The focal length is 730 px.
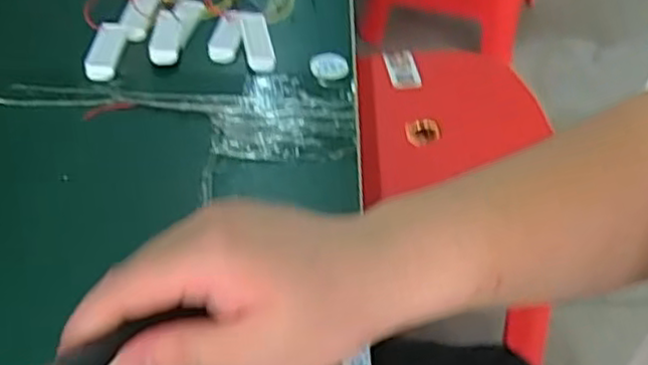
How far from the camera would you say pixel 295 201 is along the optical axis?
0.471 m

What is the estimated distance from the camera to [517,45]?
5.874 ft

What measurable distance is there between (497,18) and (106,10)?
4.477 ft

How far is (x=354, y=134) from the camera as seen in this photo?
0.498m

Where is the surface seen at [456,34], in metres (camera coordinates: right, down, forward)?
(0.317, -0.352, 1.749)

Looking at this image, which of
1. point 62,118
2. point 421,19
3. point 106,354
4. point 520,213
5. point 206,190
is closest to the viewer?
point 106,354

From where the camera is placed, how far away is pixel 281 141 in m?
0.488

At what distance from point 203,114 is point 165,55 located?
0.065 meters

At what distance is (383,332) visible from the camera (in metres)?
0.308

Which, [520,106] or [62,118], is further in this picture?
[520,106]

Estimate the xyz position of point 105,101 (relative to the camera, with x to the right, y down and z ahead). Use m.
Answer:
(-0.150, -0.056, 0.511)

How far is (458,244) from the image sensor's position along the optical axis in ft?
1.058

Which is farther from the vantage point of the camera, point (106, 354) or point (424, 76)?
point (424, 76)

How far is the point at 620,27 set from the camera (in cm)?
189.6

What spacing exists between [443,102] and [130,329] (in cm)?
73.7

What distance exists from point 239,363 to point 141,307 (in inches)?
1.74

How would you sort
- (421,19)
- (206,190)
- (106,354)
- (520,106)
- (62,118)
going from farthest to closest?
(421,19)
(520,106)
(62,118)
(206,190)
(106,354)

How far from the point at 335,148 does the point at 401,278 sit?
0.187 m

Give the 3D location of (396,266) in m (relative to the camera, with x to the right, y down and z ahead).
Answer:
(0.031, 0.036, 0.312)

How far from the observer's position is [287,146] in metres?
0.485

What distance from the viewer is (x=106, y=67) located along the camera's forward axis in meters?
0.532

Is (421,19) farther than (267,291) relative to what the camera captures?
Yes

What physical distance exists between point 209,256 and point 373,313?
73mm
